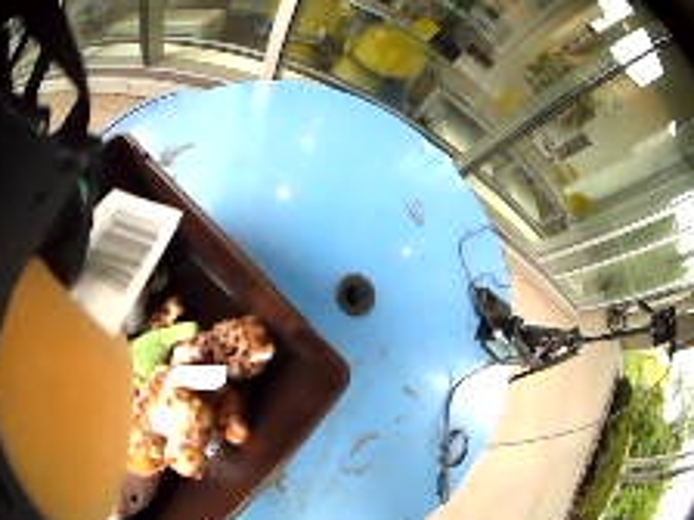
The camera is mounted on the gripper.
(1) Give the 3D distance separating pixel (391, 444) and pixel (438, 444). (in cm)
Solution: Close to 12.9 cm.
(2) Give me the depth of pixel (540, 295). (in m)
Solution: Close to 2.051 m.
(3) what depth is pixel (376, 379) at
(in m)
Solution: Roughly 0.361 m.
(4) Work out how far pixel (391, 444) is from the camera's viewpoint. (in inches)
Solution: It's roughly 13.3 in from the lens.
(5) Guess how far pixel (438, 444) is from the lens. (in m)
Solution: Approximately 0.379 m.
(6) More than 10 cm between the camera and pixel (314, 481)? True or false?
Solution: True
